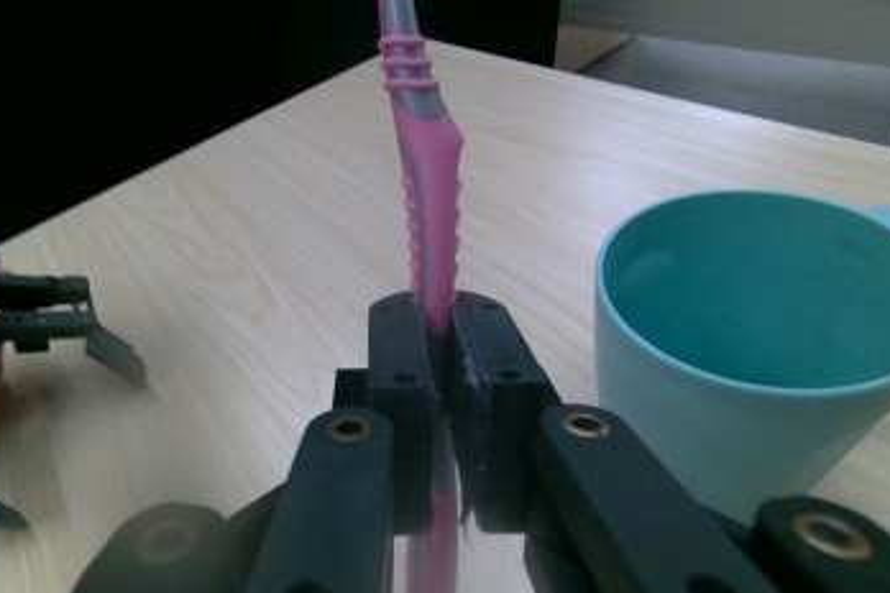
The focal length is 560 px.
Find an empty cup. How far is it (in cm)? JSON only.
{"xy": [763, 346], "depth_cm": 20.9}
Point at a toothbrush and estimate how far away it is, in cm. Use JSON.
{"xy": [428, 218], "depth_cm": 9.5}
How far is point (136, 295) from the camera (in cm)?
40.3
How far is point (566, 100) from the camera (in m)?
0.469
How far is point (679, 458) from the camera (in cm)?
17.0
